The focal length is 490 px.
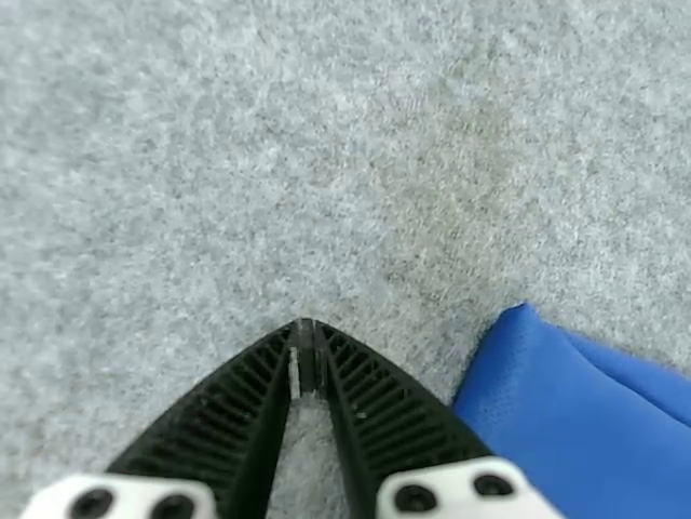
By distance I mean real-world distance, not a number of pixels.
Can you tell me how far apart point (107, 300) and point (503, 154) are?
0.378 ft

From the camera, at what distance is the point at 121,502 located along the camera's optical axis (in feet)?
0.229

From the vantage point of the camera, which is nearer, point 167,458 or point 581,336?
point 167,458

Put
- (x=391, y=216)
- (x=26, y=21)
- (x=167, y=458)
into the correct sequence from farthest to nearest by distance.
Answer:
(x=391, y=216) > (x=26, y=21) > (x=167, y=458)

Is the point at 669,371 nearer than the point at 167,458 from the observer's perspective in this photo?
No

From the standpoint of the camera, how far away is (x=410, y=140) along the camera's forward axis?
0.137 meters

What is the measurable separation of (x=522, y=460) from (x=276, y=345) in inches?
3.06

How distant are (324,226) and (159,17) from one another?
0.063 meters

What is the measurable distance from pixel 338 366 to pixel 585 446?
0.084m

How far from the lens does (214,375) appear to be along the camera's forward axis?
10.2 cm

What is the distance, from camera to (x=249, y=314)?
0.121 meters

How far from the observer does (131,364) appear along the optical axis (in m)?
0.112

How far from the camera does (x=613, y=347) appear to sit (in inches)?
6.43

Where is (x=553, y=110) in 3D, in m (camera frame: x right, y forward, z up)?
(0.069, 0.154, 0.044)

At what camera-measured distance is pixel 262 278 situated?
4.82 inches

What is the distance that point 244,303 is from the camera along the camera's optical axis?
0.121m

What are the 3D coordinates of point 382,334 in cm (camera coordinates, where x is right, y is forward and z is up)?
(1.4, 13.3, -2.2)
